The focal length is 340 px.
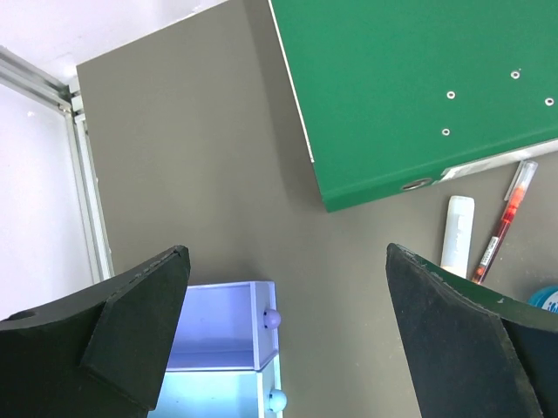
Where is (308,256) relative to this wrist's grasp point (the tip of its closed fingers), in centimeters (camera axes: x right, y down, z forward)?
(2.6, 3.1, 21.9)

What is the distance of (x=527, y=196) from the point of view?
0.335m

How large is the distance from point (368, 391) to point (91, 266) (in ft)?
1.267

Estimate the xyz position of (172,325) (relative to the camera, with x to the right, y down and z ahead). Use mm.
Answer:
(-42, 44, 129)

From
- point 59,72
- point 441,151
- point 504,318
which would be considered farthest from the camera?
point 59,72

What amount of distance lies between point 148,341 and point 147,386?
14 mm

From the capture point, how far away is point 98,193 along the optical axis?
437mm

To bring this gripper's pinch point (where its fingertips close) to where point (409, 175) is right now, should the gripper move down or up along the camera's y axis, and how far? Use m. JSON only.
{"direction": "up", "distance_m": 0.048}

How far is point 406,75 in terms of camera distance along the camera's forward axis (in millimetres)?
296

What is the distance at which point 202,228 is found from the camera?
1.304 ft

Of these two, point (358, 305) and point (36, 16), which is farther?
point (36, 16)

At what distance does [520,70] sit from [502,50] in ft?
0.074

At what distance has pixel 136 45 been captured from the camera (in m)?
0.453

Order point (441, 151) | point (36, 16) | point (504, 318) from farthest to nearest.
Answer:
point (36, 16) → point (441, 151) → point (504, 318)

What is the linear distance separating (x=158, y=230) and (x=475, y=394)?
1.263 feet

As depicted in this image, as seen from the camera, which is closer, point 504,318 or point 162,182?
point 504,318

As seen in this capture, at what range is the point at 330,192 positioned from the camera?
0.971ft

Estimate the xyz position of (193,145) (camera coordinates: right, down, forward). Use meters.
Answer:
(-0.109, -0.078, 0.415)

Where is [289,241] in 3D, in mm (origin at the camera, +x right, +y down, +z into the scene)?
(6, 35, 375)

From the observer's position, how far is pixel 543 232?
12.88 inches

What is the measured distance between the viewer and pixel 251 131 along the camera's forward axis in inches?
15.85

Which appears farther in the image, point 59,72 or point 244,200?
point 59,72

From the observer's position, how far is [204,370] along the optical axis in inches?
11.81

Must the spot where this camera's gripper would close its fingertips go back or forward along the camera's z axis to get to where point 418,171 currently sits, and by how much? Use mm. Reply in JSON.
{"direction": "forward", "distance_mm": 138}

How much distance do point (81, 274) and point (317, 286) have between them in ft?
1.049

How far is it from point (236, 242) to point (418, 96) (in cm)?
23.6

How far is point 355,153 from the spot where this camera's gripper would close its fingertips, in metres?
0.172
